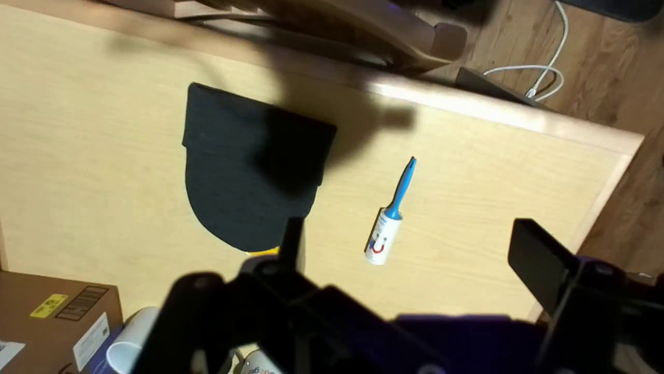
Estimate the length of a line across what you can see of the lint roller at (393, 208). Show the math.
Real span ~ 16.1 cm
Edge pixels: (372, 262), (413, 157)
Apparent span = sqrt((413 - 372)**2 + (262 - 157)**2) = 113 px
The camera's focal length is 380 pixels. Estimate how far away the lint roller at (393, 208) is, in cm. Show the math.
Distance = focal length * real span / apparent span = 380 * 16.1 / 113 = 54.1 cm
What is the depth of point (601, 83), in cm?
120.3
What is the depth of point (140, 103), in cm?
51.4
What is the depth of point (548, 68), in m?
1.189
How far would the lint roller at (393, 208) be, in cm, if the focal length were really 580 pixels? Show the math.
Distance = focal length * real span / apparent span = 580 * 16.1 / 113 = 82.6 cm
